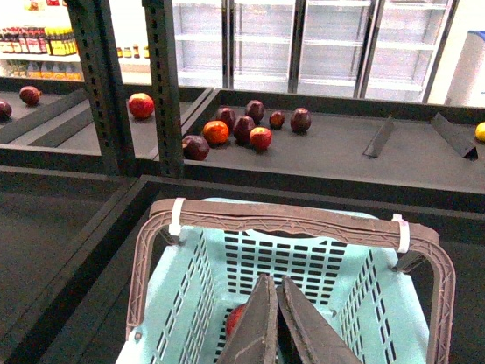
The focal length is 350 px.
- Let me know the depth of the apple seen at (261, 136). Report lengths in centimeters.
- 114.2 cm.
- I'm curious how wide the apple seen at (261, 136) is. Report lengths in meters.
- 0.072 m.
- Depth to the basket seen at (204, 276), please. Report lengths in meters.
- 0.532 m.
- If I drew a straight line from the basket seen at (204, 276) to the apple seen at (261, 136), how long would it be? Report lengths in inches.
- 28.0 in.
